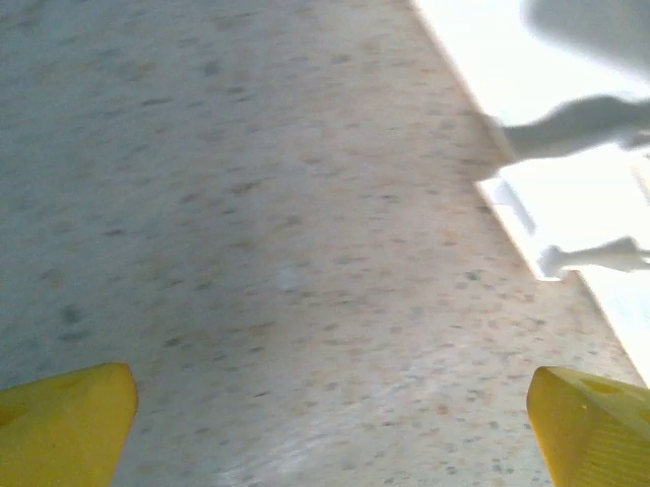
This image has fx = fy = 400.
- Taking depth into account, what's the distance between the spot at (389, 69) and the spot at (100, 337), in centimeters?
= 12.9
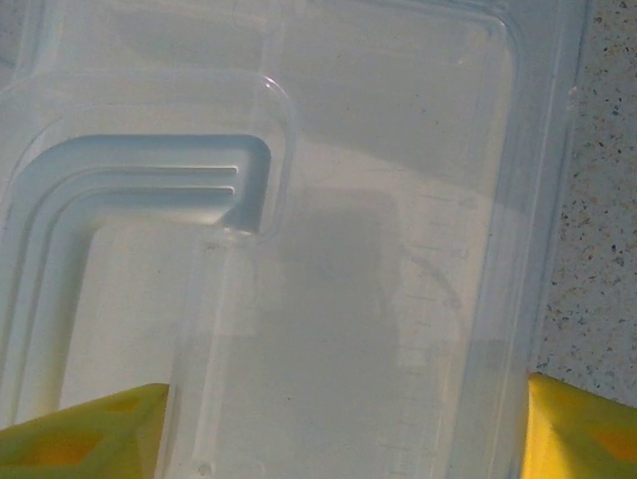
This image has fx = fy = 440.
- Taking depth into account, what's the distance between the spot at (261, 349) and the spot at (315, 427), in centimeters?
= 4.5
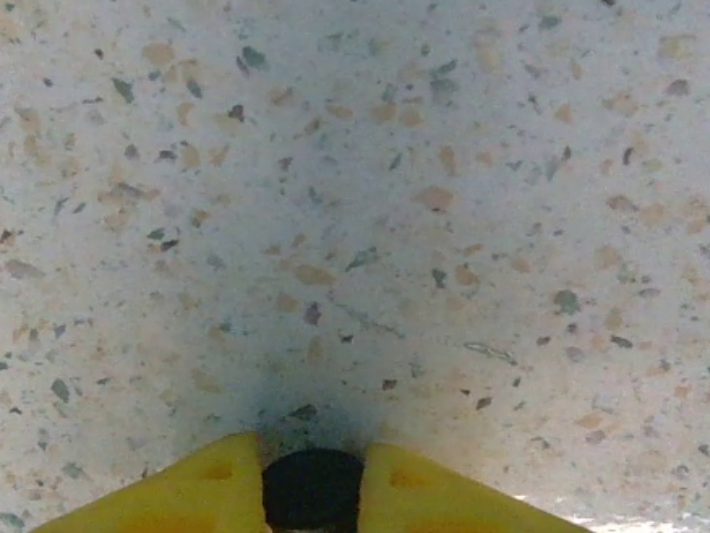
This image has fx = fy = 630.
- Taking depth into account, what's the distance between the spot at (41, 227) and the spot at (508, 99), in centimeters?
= 6.3
